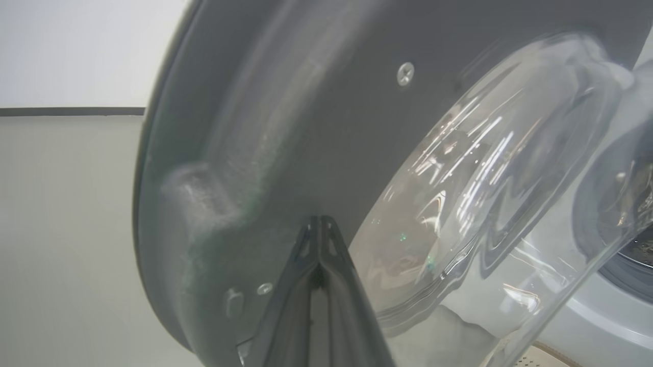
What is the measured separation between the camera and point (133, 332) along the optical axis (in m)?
0.508
